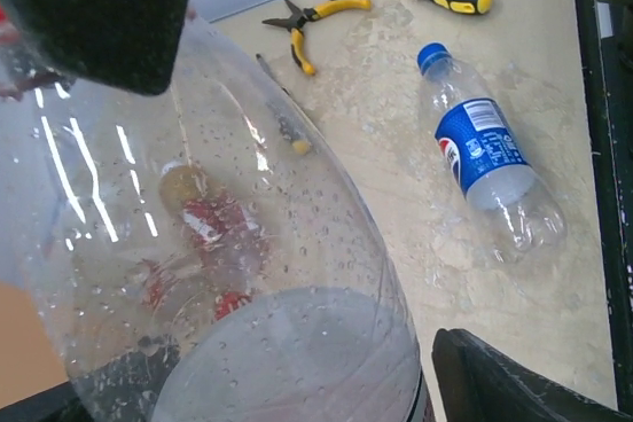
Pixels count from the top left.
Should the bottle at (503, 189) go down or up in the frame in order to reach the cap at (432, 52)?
Up.
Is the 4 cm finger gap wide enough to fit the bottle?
Nope.
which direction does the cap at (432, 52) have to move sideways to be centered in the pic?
Left.
